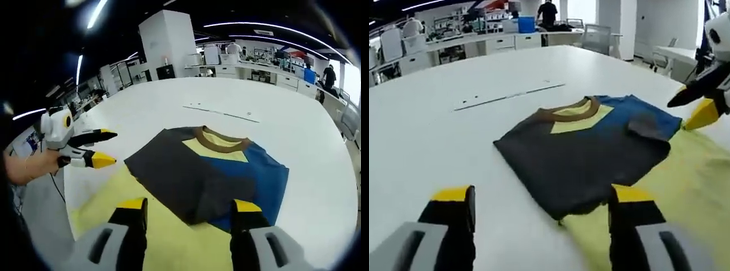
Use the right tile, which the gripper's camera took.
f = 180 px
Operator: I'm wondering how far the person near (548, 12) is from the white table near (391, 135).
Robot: 4.904 m
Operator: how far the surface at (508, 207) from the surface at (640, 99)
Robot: 0.385 m
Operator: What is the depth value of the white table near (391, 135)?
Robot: 0.259 m
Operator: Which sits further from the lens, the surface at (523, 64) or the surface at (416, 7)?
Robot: The surface at (416, 7)
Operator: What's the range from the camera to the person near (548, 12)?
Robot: 3.869 m
